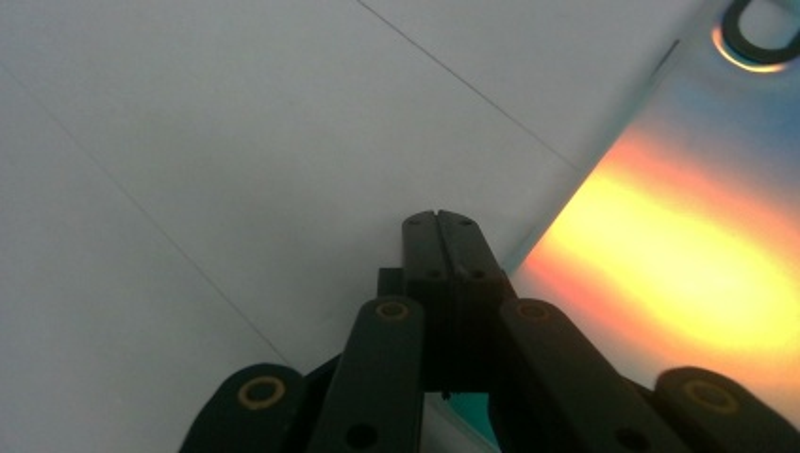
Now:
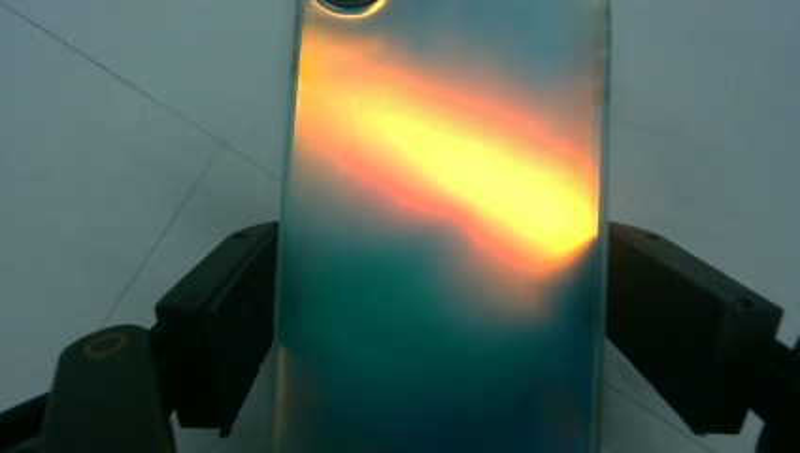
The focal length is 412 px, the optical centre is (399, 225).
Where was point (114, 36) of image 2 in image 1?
[481, 59]
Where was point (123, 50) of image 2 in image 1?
[488, 72]
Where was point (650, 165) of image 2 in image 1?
out of view
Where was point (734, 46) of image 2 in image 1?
out of view
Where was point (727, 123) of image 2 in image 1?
out of view
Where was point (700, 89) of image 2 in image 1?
out of view
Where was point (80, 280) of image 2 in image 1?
hidden
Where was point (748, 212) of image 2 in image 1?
out of view
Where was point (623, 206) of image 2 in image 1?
out of view
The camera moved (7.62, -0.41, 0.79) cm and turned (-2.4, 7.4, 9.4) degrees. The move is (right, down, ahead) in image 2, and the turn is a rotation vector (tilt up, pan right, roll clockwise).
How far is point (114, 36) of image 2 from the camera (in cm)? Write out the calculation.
Match in image 1: (481, 59)
Lens distortion: small
Corrected for the turn = (481, 59) rotated by (2.4, -7.4, -9.4) degrees = (398, 34)
Parallax in x = 398 - 114 = 284 px
Pixels from centre = 398 - 399 = -1 px
Depth = (focal length * move right - pixels from centre * move ahead) / parallax = (412 * 7.62 - (-1) * 0.79) / 284 = (3139.44 - (-0.79)) / 284 = 3140.23 / 284 = 11.1 cm
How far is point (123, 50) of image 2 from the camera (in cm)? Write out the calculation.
Match in image 1: (488, 72)
Lens distortion: small
Corrected for the turn = (488, 72) rotated by (2.4, -7.4, -9.4) degrees = (407, 46)
Parallax in x = 407 - 123 = 284 px
Pixels from centre = 407 - 399 = 8 px
Depth = (focal length * move right - pixels from centre * move ahead) / parallax = (412 * 7.62 - 8 * 0.79) / 284 = (3139.44 - 6.32) / 284 = 3133.12 / 284 = 11.0 cm
